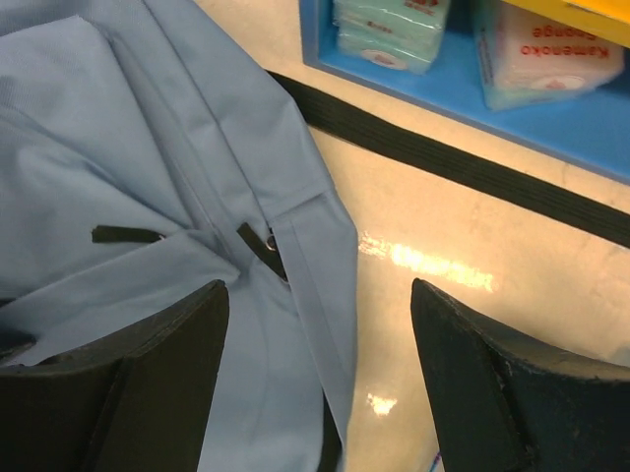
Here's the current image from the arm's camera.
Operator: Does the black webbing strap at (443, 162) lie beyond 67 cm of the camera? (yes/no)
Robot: no
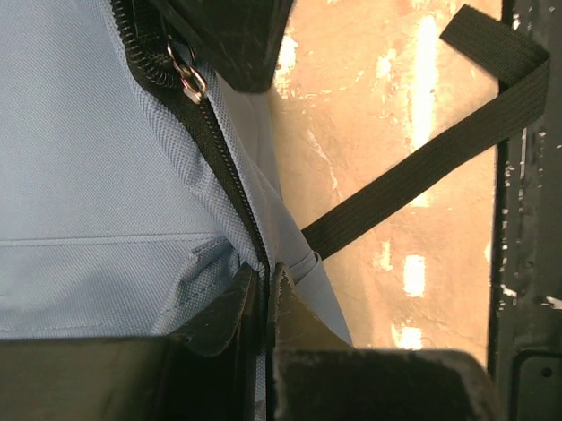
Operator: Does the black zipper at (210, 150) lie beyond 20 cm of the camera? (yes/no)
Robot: no
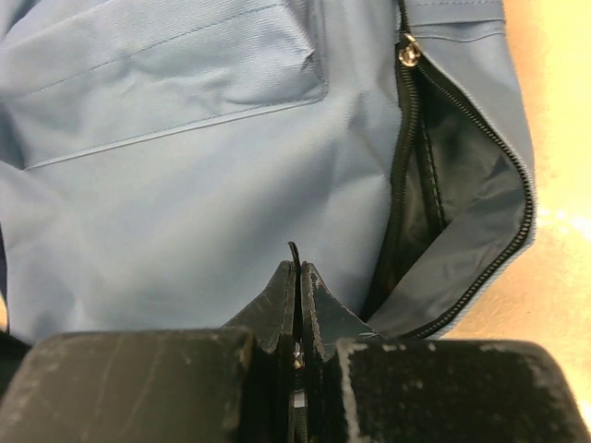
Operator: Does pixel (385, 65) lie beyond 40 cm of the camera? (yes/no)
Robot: no
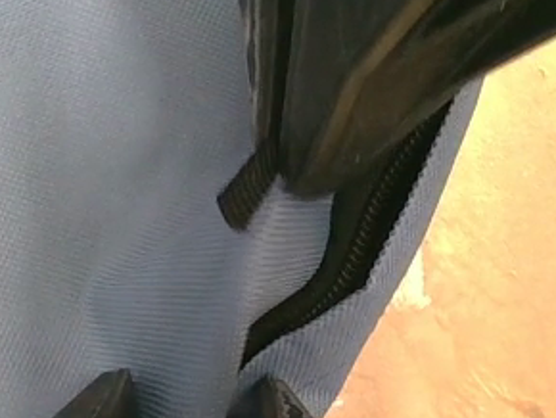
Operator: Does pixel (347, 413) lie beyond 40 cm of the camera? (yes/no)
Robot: no
